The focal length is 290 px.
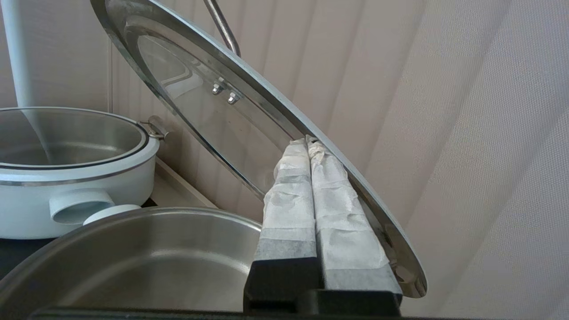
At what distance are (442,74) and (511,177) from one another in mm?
126

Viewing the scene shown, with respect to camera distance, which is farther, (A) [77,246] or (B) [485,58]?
(A) [77,246]

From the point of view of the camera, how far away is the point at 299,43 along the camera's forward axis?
0.43 meters

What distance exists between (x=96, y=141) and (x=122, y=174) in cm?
25.1

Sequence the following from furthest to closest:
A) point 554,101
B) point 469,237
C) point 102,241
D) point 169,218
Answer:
point 169,218
point 102,241
point 469,237
point 554,101

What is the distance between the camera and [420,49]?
1.052ft

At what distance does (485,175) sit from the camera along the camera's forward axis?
11.67 inches

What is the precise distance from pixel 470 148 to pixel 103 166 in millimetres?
514

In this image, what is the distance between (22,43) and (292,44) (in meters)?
0.68

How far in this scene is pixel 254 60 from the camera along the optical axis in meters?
0.49

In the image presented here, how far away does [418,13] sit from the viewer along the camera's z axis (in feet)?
1.04

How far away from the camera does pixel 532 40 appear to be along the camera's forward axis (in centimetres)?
25.9

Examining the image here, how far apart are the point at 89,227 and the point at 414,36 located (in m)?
0.45

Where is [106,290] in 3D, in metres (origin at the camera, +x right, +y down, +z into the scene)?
(-0.226, 0.164, 0.354)

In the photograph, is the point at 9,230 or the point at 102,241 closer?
the point at 102,241

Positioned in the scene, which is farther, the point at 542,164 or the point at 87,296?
the point at 87,296

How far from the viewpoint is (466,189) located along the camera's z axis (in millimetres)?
309

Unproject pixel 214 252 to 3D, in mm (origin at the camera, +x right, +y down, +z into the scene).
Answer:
(-111, 142, 442)

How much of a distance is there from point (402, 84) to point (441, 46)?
55mm

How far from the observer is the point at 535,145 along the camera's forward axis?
0.27 metres

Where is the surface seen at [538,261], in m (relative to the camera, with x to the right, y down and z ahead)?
(0.247, 0.099, 0.277)

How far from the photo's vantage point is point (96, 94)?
91.3 centimetres

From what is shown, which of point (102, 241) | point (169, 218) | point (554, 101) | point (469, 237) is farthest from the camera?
point (169, 218)
